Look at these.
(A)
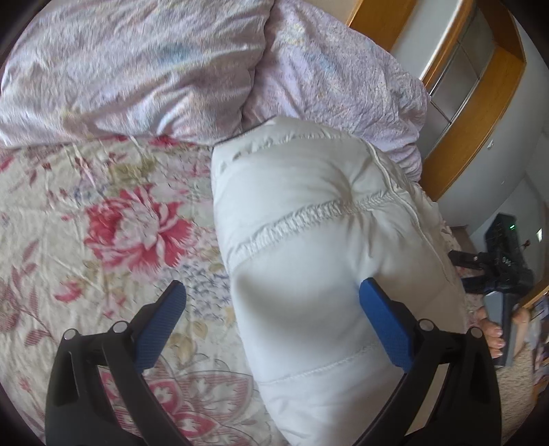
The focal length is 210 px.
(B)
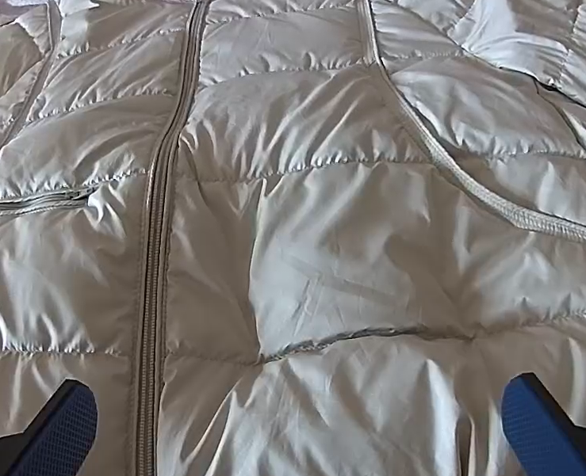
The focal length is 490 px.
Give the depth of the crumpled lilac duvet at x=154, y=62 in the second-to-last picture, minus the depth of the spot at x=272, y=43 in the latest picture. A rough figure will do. -6 inches
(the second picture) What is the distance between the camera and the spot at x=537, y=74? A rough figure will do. 11 inches
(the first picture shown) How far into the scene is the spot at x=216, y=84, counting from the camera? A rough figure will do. 11 inches
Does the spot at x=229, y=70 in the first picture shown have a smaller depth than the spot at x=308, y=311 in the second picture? no
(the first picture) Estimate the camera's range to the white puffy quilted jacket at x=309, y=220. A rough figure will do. 5 inches
